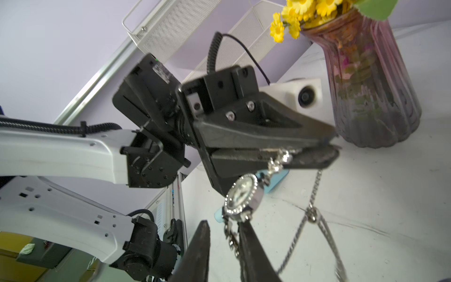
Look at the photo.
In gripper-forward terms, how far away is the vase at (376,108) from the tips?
Looks like 14.8 centimetres.
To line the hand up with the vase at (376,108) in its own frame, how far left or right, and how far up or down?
It's 20.8 centimetres right and 2.5 centimetres up.
